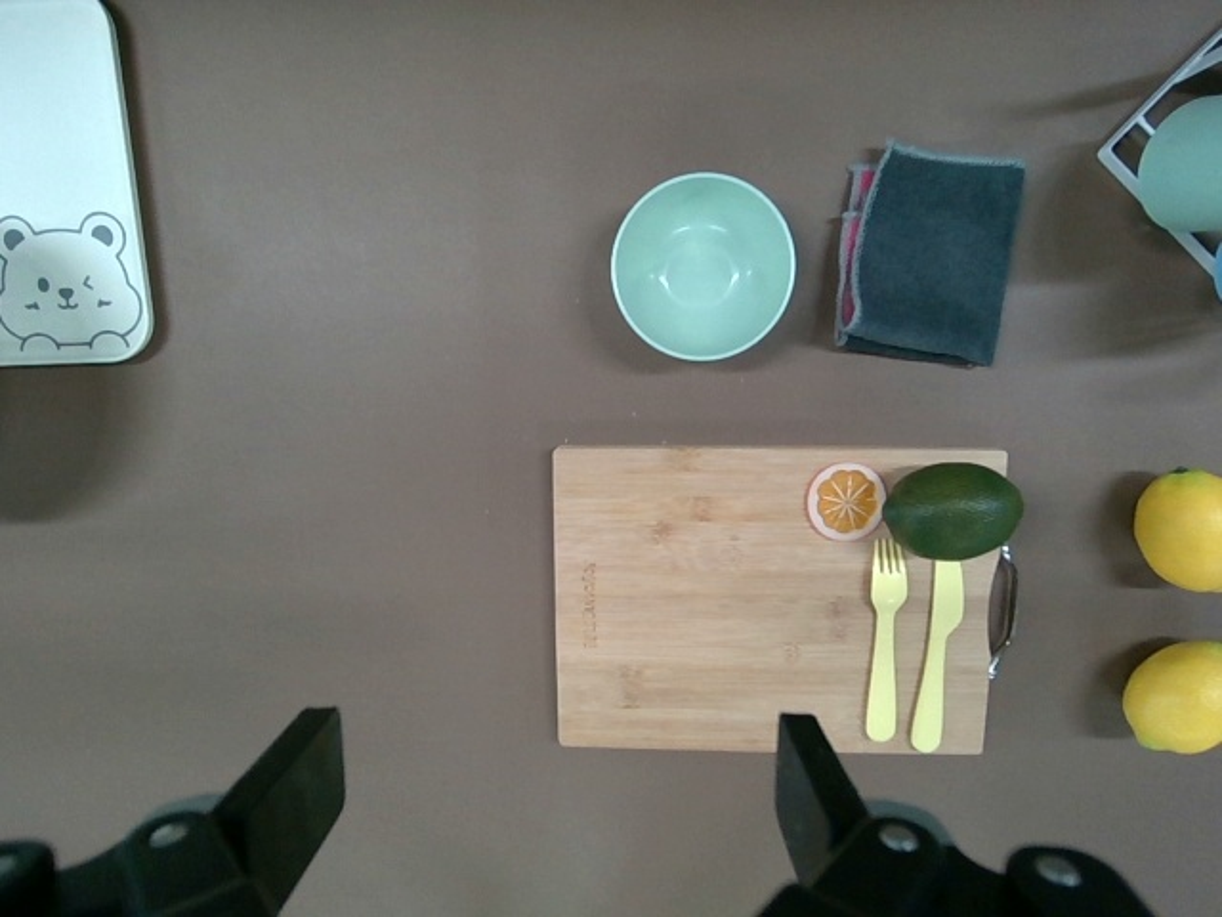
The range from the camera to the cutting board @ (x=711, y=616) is 22 inches.
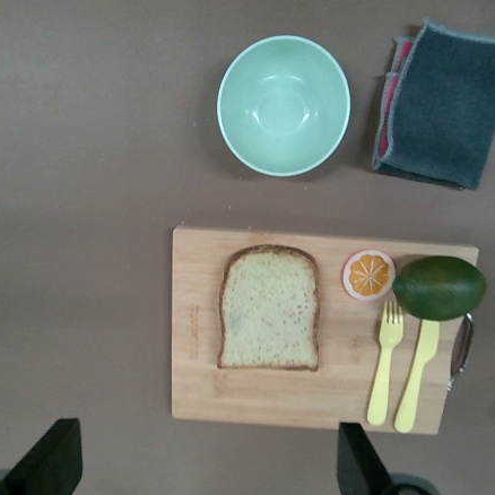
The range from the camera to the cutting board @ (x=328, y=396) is 21 inches.
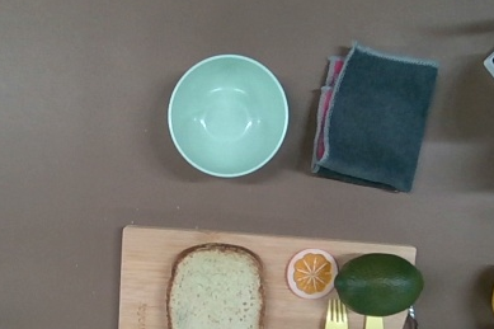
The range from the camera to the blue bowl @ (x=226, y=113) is 21 inches.
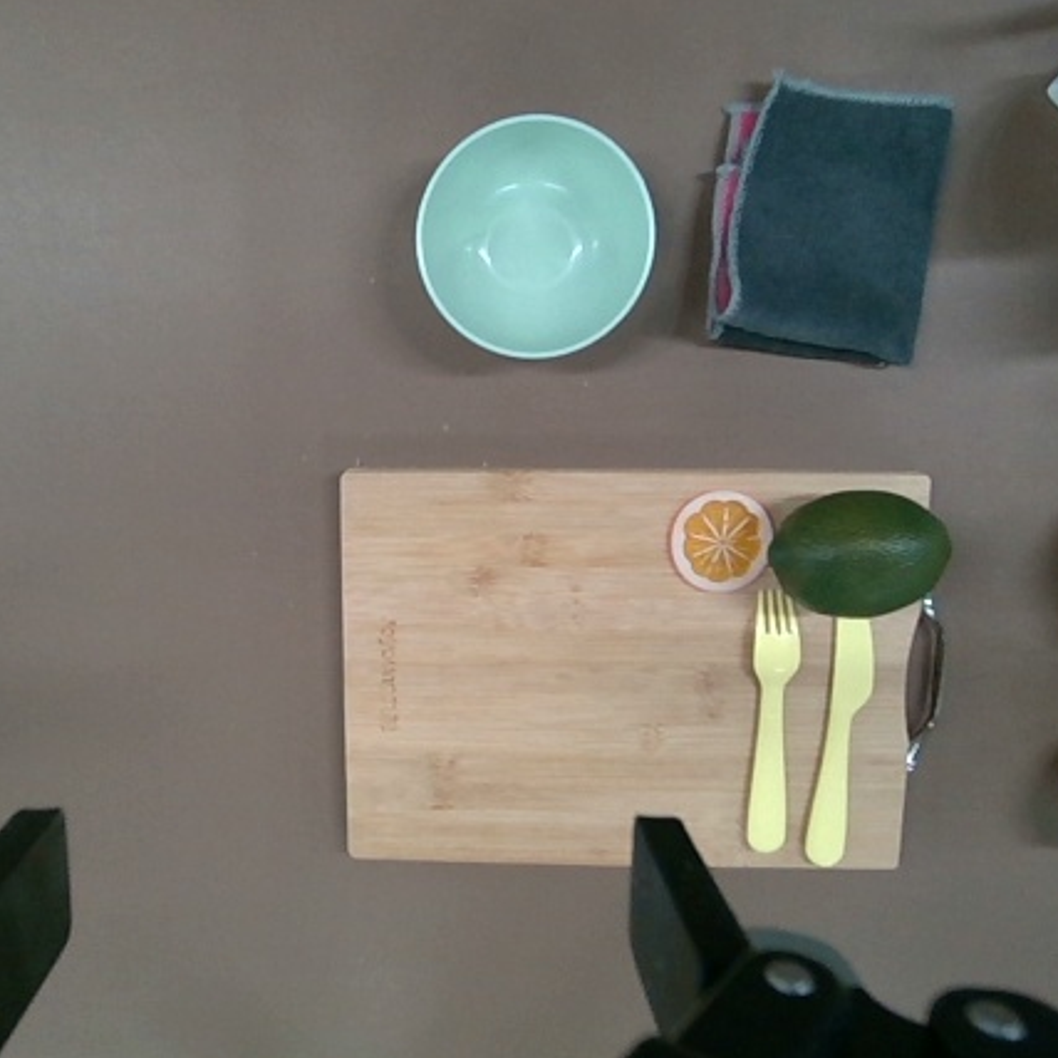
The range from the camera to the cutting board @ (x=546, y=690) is 22 inches.
